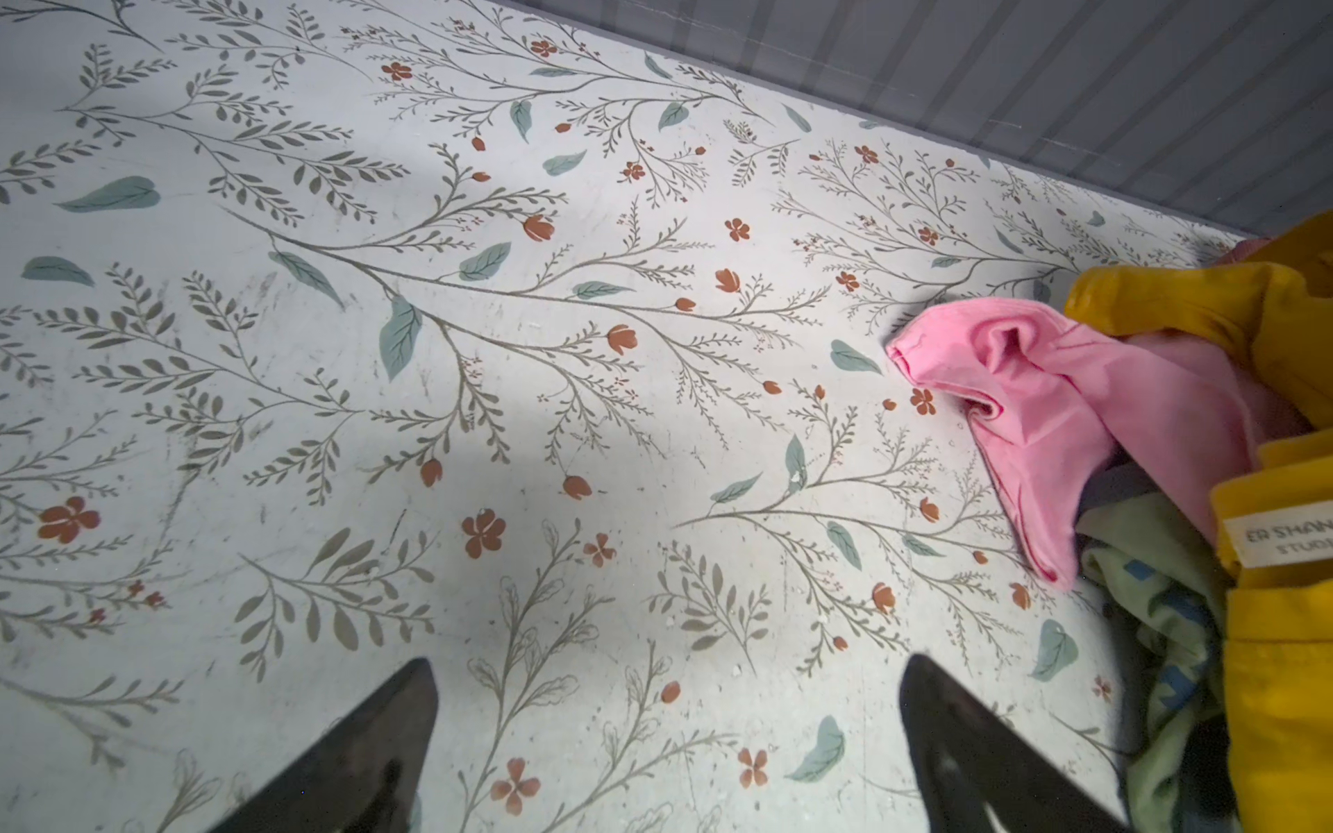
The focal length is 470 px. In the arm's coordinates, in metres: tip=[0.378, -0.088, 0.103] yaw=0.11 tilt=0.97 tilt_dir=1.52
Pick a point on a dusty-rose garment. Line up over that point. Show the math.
Dusty-rose garment: at (1066, 391)
Where the gripper would land: (607, 686)
Gap right in the image ≈ 0.225 m
Gap up in the image ≈ 0.122 m
Image right, in the arm's axes = (cos(yaw), sin(yaw)) = (cos(0.11), sin(0.11)) = (0.994, 0.110)
Image up, in the arm's axes = (-sin(yaw), cos(yaw)) = (-0.110, 0.994)
Move = gap right · image right + gap up · image up = 0.225 · (0.994, 0.110) + 0.122 · (-0.110, 0.994) = (0.210, 0.146) m
New position = tip + move = (0.378, -0.088) + (0.210, 0.146) = (0.588, 0.058) m
Length of the move = √(0.210² + 0.146²) = 0.256 m
Lined up before moving (within 0.02 m)? 0.256 ≥ 0.02, so no
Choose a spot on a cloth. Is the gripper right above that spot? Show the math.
Cloth: at (1150, 559)
Where the gripper would land: (607, 686)
Gap right in the image ≈ 0.222 m
Gap up in the image ≈ 0.042 m
Image right, in the arm's axes = (cos(yaw), sin(yaw)) = (cos(0.11), sin(0.11)) = (0.994, 0.110)
Image up, in the arm's axes = (-sin(yaw), cos(yaw)) = (-0.110, 0.994)
Move = gap right · image right + gap up · image up = 0.222 · (0.994, 0.110) + 0.042 · (-0.110, 0.994) = (0.216, 0.066) m
New position = tip + move = (0.378, -0.088) + (0.216, 0.066) = (0.594, -0.022) m
Length of the move = √(0.216² + 0.066²) = 0.226 m
Lined up (within 0.02 m)? 0.226 ≥ 0.02, so no
